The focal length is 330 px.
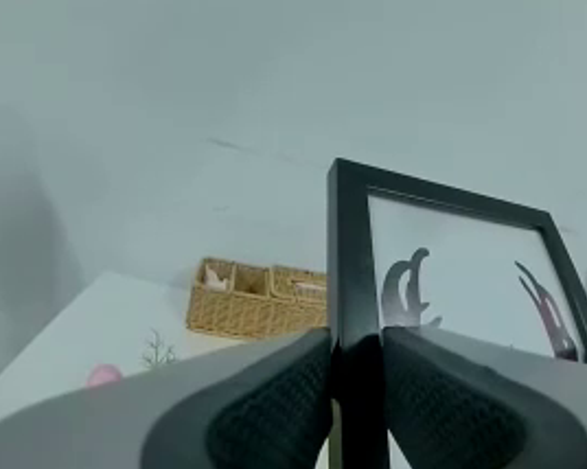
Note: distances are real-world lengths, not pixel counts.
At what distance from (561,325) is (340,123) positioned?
55.5 cm

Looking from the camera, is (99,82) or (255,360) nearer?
(255,360)

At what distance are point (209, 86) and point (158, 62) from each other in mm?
112

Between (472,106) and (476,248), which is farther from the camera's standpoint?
(472,106)

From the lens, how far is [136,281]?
25.62 inches

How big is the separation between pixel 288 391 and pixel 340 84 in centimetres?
60.5

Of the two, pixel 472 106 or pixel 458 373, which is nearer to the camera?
pixel 458 373

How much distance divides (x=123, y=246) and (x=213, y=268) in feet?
0.670

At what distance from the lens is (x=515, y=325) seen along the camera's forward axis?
123mm

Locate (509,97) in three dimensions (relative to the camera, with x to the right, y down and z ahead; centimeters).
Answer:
(48.7, -30.0, 60.3)

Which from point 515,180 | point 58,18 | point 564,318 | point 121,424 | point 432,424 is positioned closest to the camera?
point 121,424

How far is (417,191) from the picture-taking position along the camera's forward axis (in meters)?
0.138

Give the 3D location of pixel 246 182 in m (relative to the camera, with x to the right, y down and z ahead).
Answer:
(-0.093, -0.098, 0.640)

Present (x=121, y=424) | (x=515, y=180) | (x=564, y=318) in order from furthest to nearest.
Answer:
(x=515, y=180) → (x=564, y=318) → (x=121, y=424)

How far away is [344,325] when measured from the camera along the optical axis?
116mm

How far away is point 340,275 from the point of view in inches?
4.80

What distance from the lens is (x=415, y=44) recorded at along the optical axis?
1.861 ft

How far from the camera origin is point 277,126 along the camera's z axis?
24.02 inches

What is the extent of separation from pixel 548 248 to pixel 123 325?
56.2 centimetres

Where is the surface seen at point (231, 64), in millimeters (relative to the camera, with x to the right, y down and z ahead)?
(-127, -315, 573)

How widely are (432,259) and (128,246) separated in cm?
66.9

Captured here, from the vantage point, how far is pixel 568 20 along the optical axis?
1.787ft

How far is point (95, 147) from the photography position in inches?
24.00
